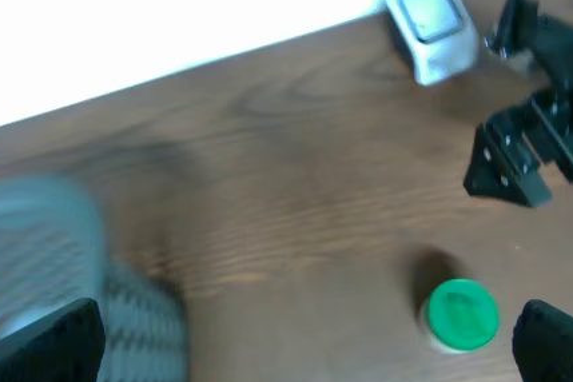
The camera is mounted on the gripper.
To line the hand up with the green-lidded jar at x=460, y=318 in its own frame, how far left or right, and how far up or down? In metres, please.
right: 0.147 metres and down: 0.235 metres
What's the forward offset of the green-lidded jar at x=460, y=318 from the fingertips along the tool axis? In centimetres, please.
23.7 centimetres
